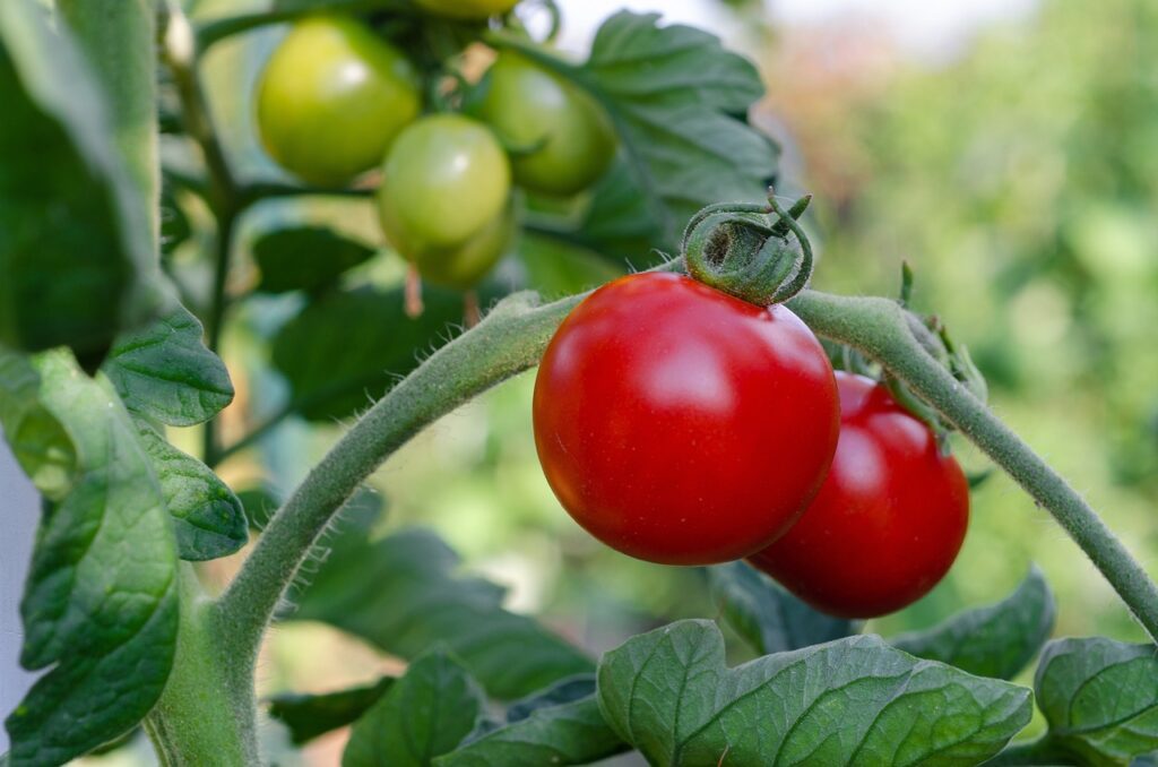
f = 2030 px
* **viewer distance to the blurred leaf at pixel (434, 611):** 36.4 cm
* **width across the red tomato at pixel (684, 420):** 3.5 cm
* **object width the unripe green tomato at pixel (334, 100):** 2.6 cm
